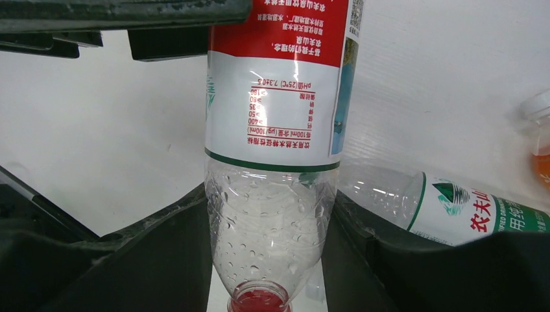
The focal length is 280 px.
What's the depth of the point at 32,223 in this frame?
around 36.3 centimetres
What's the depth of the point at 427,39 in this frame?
around 28.4 centimetres
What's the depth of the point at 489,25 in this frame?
around 27.1 centimetres
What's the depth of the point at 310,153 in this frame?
around 9.4 centimetres
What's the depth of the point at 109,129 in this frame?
around 36.6 centimetres
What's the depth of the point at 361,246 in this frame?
around 7.6 centimetres
